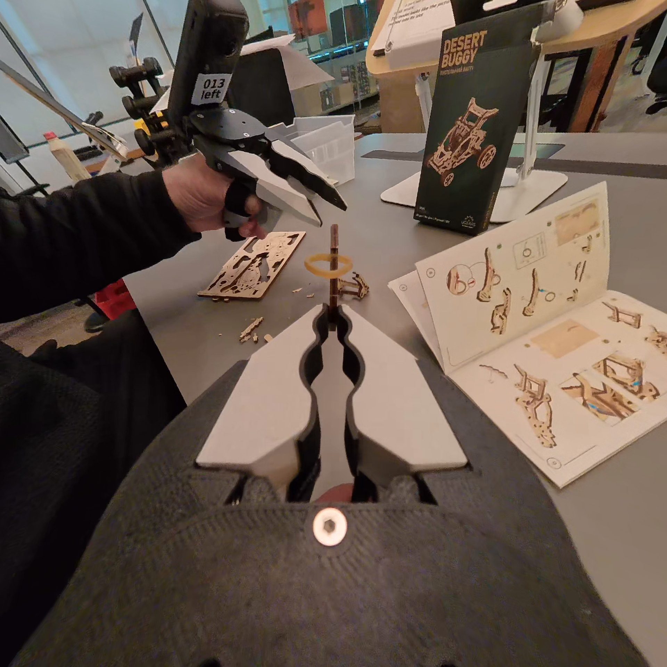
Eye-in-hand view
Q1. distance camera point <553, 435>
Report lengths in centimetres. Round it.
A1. 17 cm.

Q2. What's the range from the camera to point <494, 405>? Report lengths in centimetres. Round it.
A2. 19 cm.

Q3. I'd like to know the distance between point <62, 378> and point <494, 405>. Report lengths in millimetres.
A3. 341 mm.

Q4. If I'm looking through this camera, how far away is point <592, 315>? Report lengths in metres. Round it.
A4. 0.22 m.

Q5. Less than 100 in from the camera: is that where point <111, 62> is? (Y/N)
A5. N.

